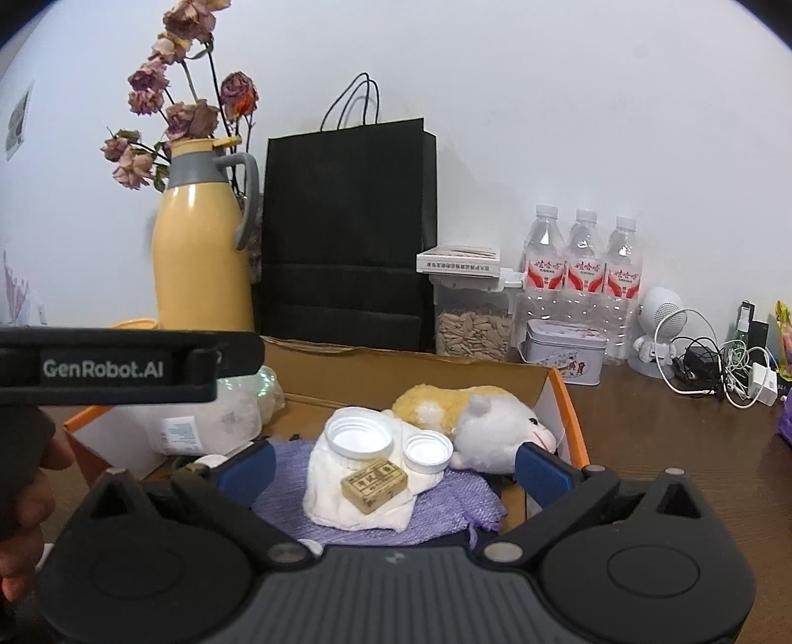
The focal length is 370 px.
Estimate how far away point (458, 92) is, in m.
0.462
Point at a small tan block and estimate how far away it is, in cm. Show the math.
Pixel: (375, 484)
Edges: (363, 467), (386, 503)
Size in the image = sqrt((386 - 363)^2 + (503 - 467)^2) = 43 px
Real size ≈ 2.3 cm
Distance from the camera = focal length * real size / size in the image = 370 * 2.3 / 43 = 19.8 cm
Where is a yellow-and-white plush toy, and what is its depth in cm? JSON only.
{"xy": [475, 414], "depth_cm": 21.1}
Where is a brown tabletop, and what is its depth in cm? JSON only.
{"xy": [668, 446], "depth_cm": 29.3}
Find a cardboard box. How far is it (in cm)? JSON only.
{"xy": [540, 379], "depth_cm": 30.4}
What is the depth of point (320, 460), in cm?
21.1
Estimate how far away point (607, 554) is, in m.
0.050
